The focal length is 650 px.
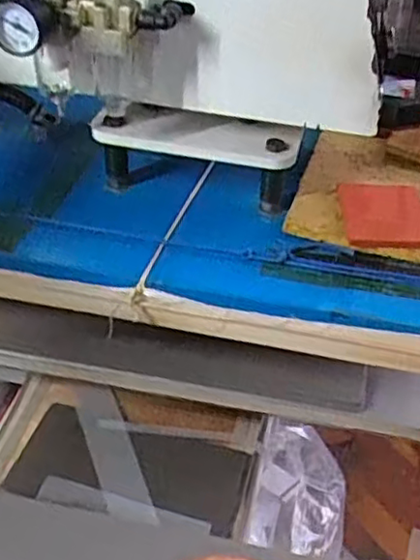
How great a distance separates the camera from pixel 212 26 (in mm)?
517

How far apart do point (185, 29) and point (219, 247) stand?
187 mm

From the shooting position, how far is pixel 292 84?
0.540m

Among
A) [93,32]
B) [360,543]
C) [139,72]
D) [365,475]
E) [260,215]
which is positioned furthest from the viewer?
[365,475]

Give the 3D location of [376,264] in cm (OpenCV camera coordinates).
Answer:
(14.9, -1.4, 56.7)

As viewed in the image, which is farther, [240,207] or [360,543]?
[360,543]

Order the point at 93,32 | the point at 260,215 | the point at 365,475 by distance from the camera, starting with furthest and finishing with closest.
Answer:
the point at 365,475
the point at 260,215
the point at 93,32

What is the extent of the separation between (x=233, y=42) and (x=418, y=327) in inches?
10.95

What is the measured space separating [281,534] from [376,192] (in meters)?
0.701

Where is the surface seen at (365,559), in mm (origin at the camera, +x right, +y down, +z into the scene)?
(347, 622, 1457)

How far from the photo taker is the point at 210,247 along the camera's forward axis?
1.887ft

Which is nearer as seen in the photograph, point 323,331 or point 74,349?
point 323,331

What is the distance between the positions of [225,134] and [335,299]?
180 millimetres

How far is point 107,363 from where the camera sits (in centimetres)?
66.6

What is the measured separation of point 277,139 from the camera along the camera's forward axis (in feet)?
1.916

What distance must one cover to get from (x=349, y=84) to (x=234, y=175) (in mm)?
156

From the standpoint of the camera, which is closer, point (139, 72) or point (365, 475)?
point (139, 72)

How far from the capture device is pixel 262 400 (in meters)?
0.641

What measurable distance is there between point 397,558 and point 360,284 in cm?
115.6

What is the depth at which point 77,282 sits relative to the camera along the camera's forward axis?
56.6cm

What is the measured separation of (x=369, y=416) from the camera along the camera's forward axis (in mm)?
623

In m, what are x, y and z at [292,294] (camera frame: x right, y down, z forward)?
(0.069, 0.012, 0.538)

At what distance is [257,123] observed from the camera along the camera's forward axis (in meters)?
0.575
